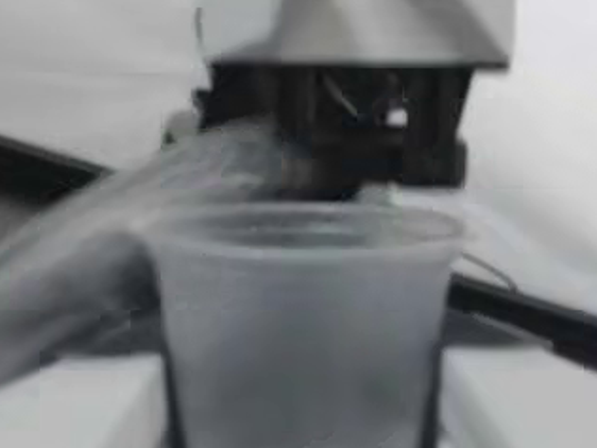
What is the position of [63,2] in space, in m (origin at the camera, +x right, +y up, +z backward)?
(-0.163, 0.153, -0.845)

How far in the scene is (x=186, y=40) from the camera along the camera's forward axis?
877mm

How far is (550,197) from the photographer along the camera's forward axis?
32.79 inches

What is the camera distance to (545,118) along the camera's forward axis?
0.82m

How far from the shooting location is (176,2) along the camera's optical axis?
86.4 centimetres

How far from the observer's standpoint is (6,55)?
33.41 inches

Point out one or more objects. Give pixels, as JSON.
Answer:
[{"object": "cup", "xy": [303, 375]}]

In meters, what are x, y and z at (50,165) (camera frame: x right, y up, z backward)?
(-0.148, 0.035, -0.726)

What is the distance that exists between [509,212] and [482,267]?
5.0 centimetres

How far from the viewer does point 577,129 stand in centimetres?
81.6

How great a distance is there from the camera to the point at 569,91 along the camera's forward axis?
2.654 ft

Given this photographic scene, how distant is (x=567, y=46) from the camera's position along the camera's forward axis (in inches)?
31.49
